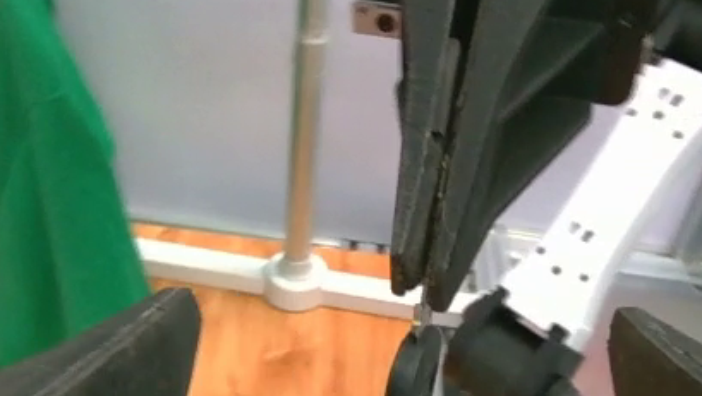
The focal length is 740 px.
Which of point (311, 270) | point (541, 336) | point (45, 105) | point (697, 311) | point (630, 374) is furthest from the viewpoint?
point (697, 311)

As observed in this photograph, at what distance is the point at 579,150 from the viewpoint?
0.761m

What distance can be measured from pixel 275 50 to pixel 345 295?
242mm

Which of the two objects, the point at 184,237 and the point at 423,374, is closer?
the point at 423,374

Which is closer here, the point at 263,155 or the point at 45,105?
the point at 45,105

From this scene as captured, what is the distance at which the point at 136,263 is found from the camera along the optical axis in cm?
43.6

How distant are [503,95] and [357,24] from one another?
74 mm

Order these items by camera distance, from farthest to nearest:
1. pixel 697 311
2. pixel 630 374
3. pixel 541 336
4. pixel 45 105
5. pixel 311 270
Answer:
pixel 697 311, pixel 311 270, pixel 541 336, pixel 45 105, pixel 630 374

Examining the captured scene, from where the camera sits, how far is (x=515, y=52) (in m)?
0.135

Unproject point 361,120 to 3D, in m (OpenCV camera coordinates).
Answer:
(0.012, -0.078, 0.758)

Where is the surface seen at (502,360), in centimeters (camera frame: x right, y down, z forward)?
(9.7, 10.5, 46.8)

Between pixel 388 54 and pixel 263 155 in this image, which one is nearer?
pixel 388 54

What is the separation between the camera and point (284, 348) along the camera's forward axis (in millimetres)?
639

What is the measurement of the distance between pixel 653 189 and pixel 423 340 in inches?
14.11

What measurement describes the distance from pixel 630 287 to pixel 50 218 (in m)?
0.588

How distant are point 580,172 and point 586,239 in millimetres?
327

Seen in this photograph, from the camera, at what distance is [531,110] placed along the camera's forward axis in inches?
6.90

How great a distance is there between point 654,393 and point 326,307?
0.577 m

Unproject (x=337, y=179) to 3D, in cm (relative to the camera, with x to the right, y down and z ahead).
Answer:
(-1.3, -2.0, 80.1)

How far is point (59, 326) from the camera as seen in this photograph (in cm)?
45.8

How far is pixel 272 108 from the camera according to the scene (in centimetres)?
75.4

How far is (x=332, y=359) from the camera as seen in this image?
0.634m

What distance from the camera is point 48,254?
430mm
